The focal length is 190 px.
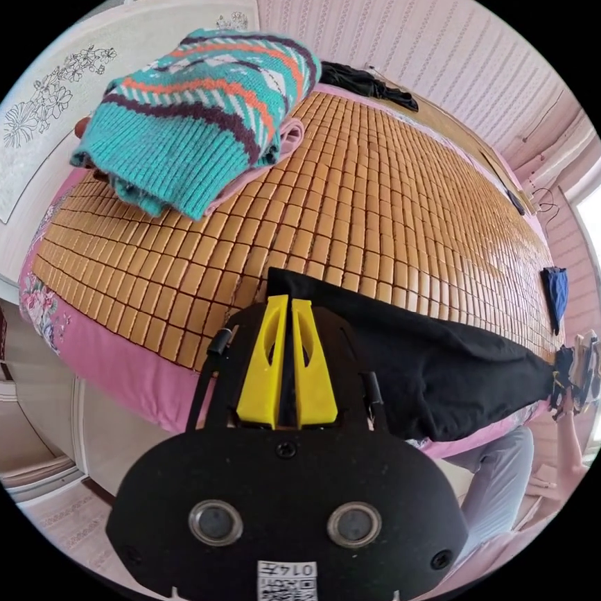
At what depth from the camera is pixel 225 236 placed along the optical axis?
258mm

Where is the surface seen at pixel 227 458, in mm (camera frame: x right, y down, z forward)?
(-20, 45, 42)

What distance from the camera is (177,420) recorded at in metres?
0.196

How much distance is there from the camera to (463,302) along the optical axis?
1.015ft

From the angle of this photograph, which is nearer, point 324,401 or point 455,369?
point 324,401

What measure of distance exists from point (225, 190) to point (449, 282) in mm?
427

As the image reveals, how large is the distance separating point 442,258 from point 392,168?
9.56 inches

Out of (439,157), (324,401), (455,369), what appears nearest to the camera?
(324,401)

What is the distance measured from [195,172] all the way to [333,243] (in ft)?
0.676

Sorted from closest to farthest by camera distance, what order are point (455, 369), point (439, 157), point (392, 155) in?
point (455, 369) < point (392, 155) < point (439, 157)

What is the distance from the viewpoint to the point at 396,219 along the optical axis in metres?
0.325

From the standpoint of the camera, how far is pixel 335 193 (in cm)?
31.5

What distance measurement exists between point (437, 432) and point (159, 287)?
451 millimetres

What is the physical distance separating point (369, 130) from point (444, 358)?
1.989 feet

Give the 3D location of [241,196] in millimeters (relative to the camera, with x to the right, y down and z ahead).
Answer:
(-94, -168, 280)

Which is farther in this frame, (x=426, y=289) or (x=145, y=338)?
(x=426, y=289)

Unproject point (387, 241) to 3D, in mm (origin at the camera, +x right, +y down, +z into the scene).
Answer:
(147, -98, 303)

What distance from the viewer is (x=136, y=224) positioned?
0.242 m

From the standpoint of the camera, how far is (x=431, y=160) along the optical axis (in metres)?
0.447

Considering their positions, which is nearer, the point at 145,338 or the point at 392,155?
the point at 145,338

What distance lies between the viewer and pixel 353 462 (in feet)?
0.142

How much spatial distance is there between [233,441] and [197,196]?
0.216 m

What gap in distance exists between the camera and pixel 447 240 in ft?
1.144
